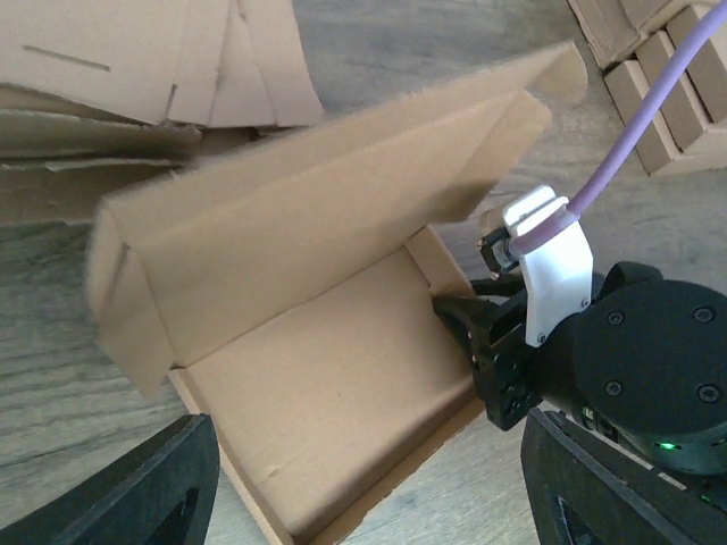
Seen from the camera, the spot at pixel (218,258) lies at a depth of 17 cm.
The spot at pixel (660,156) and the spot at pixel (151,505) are 59 cm apart.
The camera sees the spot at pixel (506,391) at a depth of 26 cm.
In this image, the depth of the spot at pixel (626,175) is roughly 50 cm.
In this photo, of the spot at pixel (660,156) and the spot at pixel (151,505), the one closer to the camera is the spot at pixel (151,505).
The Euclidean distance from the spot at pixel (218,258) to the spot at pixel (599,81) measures 55 cm.
